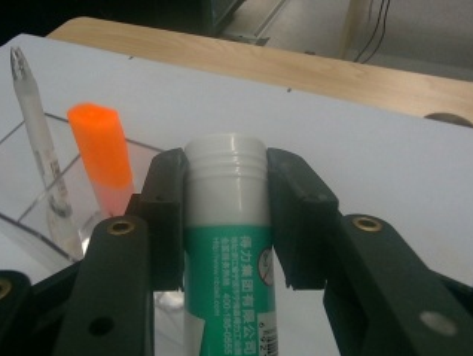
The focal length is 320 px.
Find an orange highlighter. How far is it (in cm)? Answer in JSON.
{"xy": [94, 119], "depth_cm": 14.2}
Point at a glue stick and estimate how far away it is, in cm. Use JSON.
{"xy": [229, 277], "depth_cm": 8.6}
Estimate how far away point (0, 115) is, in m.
0.356
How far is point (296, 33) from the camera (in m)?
1.734
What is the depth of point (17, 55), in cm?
16.4
